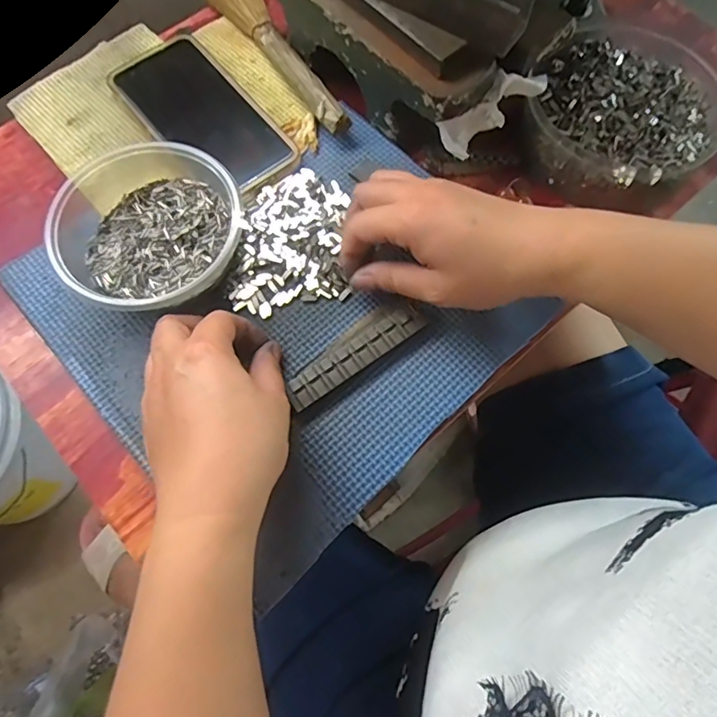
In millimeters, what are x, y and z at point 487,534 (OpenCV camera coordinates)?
(97, 132, 390)

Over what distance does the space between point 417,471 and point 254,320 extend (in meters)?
0.785

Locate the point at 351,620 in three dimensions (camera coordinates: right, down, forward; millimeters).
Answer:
(-6, 213, 422)

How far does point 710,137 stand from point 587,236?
0.197 metres

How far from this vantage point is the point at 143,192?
13.76 inches

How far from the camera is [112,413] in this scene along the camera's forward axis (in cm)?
31.9

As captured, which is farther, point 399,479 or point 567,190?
point 399,479

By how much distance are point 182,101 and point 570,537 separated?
417 millimetres

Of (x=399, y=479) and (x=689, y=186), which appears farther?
(x=399, y=479)

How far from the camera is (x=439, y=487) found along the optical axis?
3.482 ft

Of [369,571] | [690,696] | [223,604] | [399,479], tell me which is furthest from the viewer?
[399,479]

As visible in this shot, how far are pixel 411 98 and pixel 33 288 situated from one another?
11.08 inches

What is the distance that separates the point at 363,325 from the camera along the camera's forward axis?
1.100 ft

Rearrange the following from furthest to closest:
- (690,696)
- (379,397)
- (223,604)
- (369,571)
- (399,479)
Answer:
(399,479) → (369,571) → (379,397) → (223,604) → (690,696)

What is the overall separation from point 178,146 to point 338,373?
0.176 m

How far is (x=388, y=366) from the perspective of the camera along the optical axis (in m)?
0.326

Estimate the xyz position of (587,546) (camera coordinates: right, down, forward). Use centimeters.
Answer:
(13.3, 10.9, 30.1)

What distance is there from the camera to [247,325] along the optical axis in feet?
1.023

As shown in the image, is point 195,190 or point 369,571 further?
point 369,571

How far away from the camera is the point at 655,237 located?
0.266m

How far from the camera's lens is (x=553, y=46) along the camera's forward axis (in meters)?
0.345

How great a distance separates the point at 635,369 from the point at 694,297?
0.188 meters

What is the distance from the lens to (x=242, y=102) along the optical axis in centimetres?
38.8
